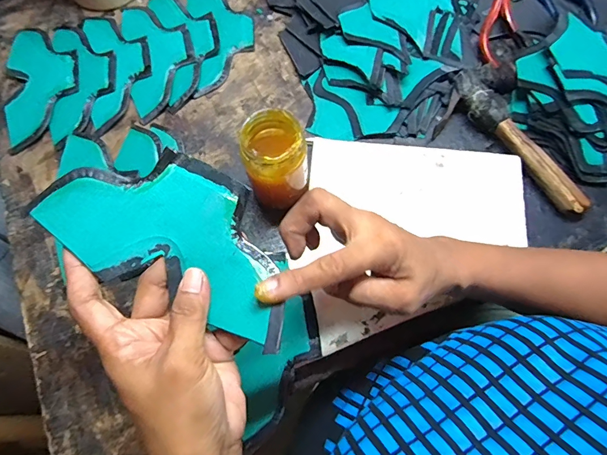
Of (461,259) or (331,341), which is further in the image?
(331,341)

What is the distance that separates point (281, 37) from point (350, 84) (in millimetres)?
119

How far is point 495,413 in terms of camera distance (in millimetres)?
226

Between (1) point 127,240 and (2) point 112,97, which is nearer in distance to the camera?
(1) point 127,240

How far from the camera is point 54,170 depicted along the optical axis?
45.3 cm

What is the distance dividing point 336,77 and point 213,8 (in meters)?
0.20

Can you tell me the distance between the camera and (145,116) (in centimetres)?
47.3

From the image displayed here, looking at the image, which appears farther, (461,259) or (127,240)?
(461,259)

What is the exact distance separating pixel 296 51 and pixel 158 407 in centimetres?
43.5

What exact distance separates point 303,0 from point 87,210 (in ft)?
1.30

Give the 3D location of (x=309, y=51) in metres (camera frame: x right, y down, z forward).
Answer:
(0.007, -0.219, 0.490)

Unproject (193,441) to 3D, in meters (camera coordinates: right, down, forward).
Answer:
(-0.057, 0.111, 0.203)

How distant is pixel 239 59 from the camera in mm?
501

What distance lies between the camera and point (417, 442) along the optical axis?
8.86 inches

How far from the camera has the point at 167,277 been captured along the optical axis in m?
0.25

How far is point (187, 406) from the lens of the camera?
204 millimetres

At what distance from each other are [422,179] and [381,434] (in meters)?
0.27

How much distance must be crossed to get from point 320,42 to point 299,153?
21.6cm

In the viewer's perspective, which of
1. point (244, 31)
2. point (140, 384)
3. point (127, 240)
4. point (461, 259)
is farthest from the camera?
point (244, 31)

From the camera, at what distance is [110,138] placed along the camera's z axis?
46.7cm

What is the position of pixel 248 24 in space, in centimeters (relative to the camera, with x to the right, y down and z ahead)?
(-7.2, -26.6, 51.5)

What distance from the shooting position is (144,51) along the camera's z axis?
494mm

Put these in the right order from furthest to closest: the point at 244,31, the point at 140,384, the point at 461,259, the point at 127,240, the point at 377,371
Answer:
1. the point at 244,31
2. the point at 377,371
3. the point at 461,259
4. the point at 127,240
5. the point at 140,384
